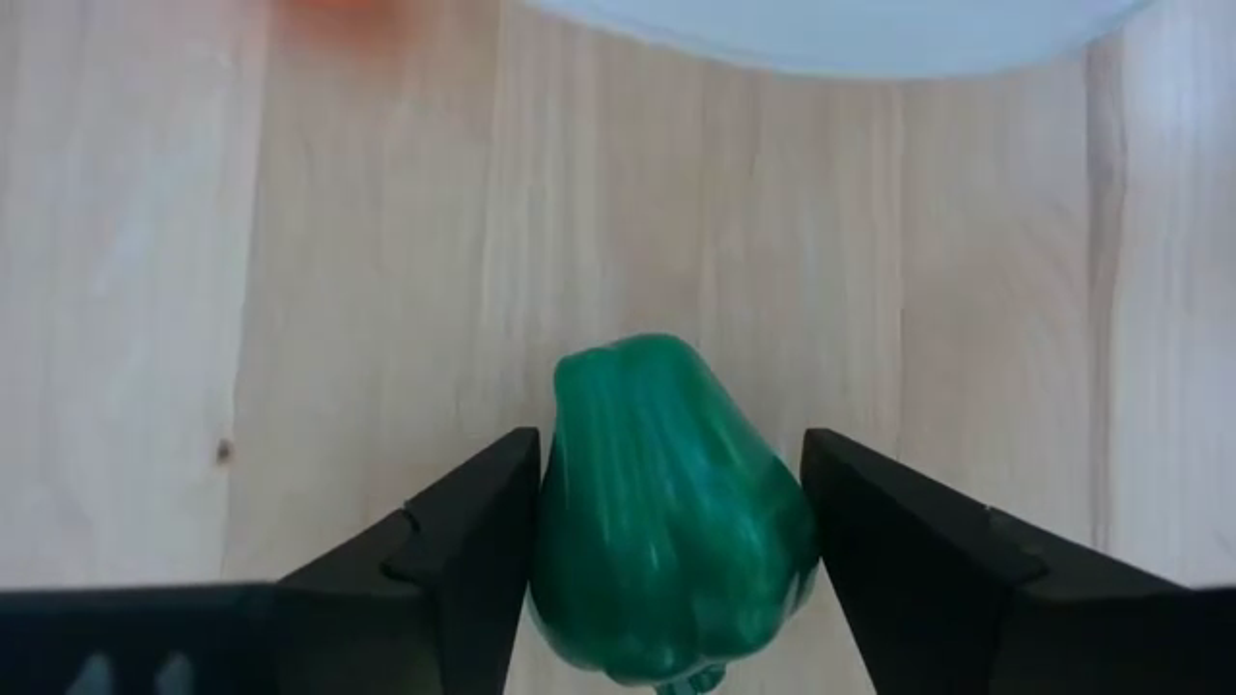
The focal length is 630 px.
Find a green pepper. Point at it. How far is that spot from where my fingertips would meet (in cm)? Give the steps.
Where the fingertips would meet: at (681, 463), depth ≈ 11.0 cm
Green pepper: at (676, 560), depth ≈ 8.6 cm
Forward = object depth - fingertip depth = 8.6 - 11.0 = -2.4 cm
Right of the fingertips ≈ -0.3 cm
Down from the fingertips ≈ 0.9 cm
Straight-line distance = √(forward² + right² + down²) = √((-2.4)² + (-0.3)² + 0.9²) = 2.6 cm
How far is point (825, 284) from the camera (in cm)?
14.0
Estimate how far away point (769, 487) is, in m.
0.092
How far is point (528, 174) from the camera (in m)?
0.134
